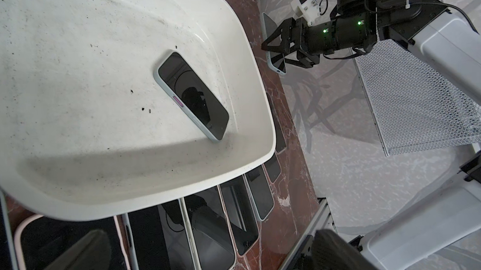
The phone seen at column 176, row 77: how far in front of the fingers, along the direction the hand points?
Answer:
~25.8 cm
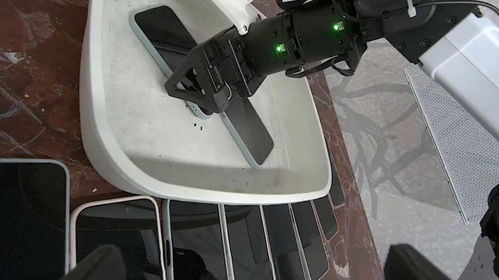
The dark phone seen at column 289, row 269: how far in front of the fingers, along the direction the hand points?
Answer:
~18.5 cm
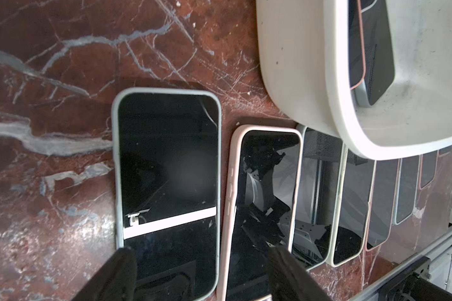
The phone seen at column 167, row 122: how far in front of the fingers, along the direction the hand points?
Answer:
~6.6 cm
